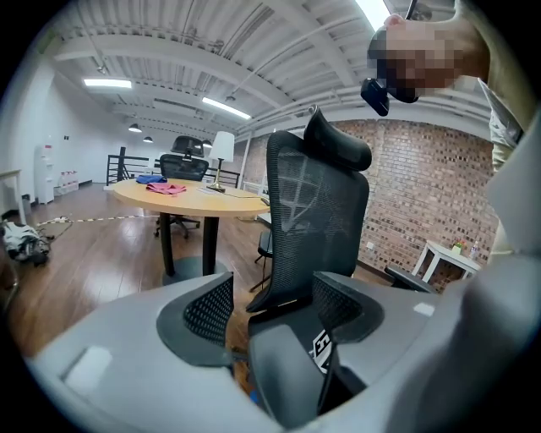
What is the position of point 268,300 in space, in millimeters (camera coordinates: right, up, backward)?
(-9, -248, -316)

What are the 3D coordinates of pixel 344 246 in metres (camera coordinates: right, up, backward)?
(0.280, -0.130, -0.443)

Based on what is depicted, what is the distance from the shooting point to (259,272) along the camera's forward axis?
1185mm

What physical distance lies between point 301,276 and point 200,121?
5.519 meters

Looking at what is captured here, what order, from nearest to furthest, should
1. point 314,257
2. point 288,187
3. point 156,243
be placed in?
point 288,187 < point 314,257 < point 156,243

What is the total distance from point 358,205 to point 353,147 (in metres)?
0.235

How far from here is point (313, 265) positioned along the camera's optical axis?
0.374 meters

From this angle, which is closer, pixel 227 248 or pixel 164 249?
pixel 164 249

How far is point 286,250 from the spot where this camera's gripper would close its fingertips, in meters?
0.219

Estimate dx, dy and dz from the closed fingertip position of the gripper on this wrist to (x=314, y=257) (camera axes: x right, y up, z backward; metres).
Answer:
(0.127, -0.087, -0.265)

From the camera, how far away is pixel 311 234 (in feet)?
1.197

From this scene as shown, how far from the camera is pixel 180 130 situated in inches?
147.63

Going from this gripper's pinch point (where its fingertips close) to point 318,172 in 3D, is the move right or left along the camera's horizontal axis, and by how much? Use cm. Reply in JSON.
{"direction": "right", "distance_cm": 13.6}

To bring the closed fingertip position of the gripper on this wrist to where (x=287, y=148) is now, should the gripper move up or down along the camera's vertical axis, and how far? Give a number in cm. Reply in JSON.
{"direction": "up", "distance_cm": 22.5}

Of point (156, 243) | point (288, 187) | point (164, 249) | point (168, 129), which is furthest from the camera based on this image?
point (168, 129)

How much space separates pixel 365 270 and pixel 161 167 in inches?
112.75

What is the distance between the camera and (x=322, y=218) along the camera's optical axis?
1.257 ft

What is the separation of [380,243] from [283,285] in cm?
191.0

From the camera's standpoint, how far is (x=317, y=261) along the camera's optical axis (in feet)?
1.254

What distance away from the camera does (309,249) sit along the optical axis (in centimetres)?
36.3

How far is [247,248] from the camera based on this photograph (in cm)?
158.3

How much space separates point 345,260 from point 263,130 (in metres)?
4.306

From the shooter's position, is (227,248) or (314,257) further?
(227,248)

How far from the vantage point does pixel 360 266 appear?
5.357ft

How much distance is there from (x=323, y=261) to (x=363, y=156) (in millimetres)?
432

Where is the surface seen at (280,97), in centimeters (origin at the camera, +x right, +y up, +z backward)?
(18.5, 246.9, -217.5)

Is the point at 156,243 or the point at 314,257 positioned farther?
the point at 156,243
